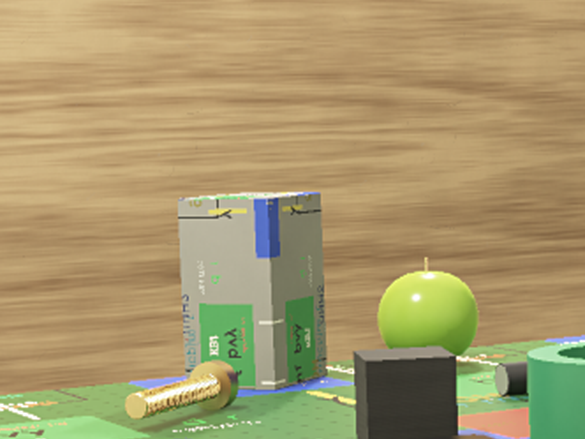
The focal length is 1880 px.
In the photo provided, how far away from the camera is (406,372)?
999 millimetres

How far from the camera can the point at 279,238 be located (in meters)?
1.258

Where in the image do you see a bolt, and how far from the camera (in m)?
[201,390], 1.150 m

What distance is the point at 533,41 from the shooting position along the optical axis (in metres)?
1.826

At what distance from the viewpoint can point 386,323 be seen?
4.394ft

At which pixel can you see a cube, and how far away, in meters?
(406,394), 0.999 meters

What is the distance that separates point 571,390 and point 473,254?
2.772ft

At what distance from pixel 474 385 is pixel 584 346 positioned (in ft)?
0.705

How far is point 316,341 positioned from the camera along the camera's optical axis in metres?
1.304

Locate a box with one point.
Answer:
(254, 286)

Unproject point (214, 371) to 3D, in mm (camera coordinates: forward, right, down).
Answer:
(1170, -49, 94)

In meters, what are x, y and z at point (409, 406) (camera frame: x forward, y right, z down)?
(1.000, 0.062, 0.099)

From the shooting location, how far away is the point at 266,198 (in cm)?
124.5

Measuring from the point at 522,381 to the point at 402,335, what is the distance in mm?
170

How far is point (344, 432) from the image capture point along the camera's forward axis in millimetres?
1066

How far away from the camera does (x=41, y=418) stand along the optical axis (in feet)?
3.836
